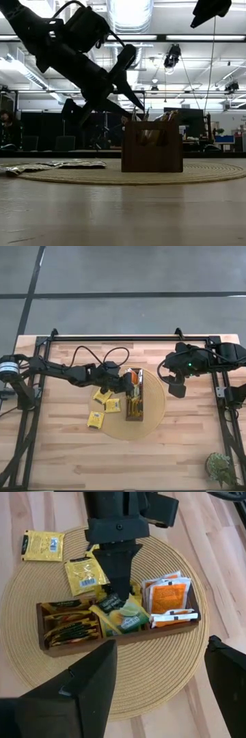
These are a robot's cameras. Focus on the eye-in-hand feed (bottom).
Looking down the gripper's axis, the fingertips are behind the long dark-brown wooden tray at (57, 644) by 188 millimetres.
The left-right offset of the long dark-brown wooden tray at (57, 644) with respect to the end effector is 136 millimetres left.
